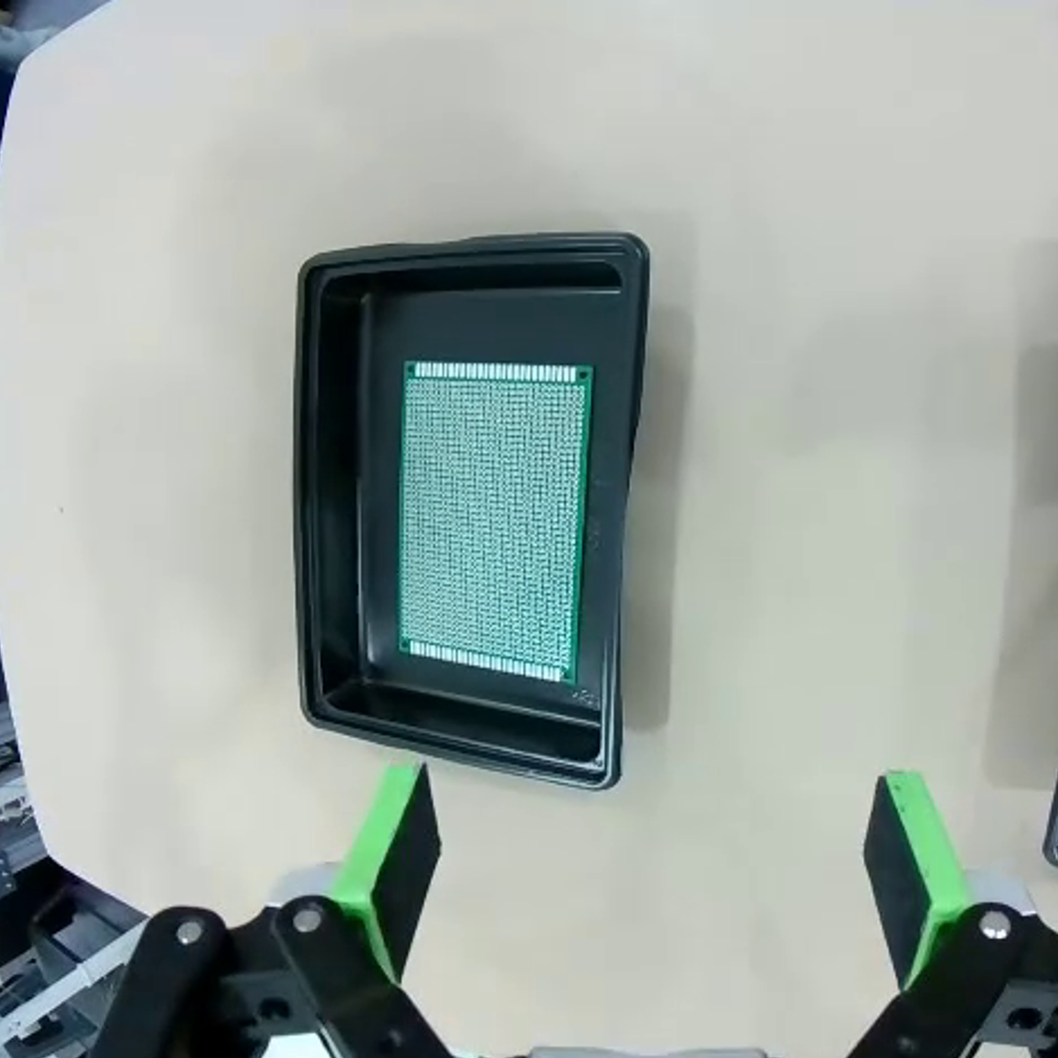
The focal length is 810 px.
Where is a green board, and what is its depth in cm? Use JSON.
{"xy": [495, 519], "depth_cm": 30.4}
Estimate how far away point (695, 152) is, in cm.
26.1
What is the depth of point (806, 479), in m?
0.27
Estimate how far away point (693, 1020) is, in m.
0.32
